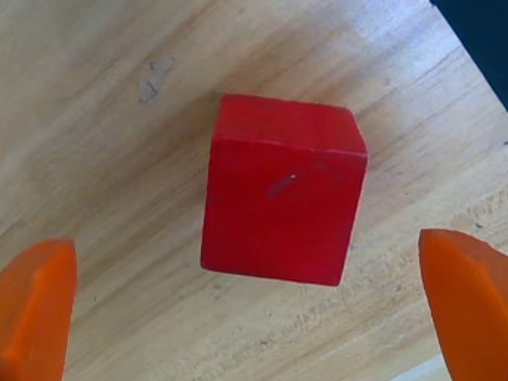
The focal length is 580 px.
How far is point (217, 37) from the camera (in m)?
0.173
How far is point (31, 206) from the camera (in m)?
0.205
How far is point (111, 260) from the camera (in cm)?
21.2
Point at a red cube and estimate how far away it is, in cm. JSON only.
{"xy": [288, 160], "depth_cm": 14.6}
